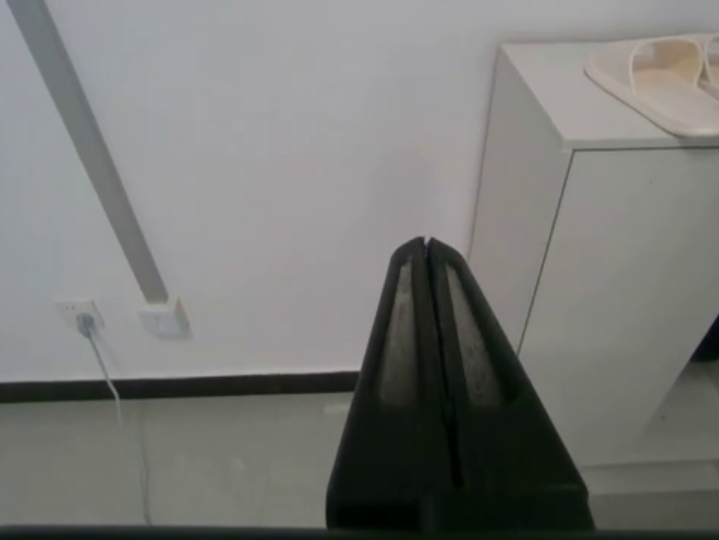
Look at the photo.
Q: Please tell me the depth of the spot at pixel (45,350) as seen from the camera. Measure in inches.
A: Depth: 38.3 inches.
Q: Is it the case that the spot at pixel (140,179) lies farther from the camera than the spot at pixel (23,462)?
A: Nope
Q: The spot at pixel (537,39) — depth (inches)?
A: Maybe 24.9 inches.
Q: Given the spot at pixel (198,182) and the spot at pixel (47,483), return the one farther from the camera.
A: The spot at pixel (47,483) is further.
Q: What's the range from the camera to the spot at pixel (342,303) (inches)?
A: Its depth is about 36.1 inches.
